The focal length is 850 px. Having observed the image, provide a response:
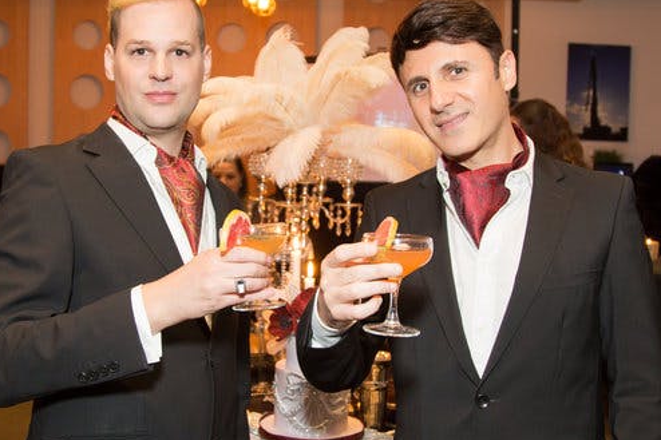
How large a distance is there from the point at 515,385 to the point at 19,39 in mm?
9896

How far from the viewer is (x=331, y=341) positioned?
1.66 m

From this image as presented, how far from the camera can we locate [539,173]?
68.7 inches

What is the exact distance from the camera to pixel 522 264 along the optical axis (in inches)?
63.6

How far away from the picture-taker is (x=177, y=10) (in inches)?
66.2

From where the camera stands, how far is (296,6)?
1007 cm

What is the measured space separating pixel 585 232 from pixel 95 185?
0.94m

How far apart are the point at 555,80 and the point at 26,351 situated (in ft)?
31.2

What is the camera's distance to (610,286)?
163 centimetres

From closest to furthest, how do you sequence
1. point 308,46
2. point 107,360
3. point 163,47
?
point 107,360 < point 163,47 < point 308,46

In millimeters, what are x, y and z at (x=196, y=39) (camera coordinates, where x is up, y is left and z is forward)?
(363, 271, 1713)

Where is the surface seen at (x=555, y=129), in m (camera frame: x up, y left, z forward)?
(0.44, -1.08, 4.11)

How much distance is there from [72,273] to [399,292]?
64 cm

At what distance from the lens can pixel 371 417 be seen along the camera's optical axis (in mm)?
2632

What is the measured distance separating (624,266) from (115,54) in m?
1.08

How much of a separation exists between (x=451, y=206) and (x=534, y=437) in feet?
1.62

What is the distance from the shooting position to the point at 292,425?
2.24m

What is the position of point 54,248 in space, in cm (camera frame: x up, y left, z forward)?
(-5, 49, 150)

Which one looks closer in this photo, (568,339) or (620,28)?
(568,339)

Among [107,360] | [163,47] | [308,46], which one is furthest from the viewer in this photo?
[308,46]

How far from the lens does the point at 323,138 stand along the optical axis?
2.73 meters

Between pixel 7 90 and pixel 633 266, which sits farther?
pixel 7 90

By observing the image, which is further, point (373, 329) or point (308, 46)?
point (308, 46)
